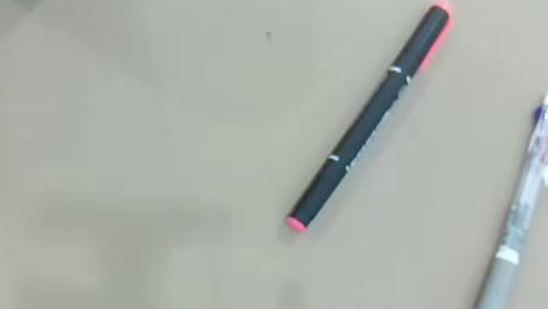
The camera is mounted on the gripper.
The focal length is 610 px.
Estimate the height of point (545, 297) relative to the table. 0 mm
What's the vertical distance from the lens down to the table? 248 mm
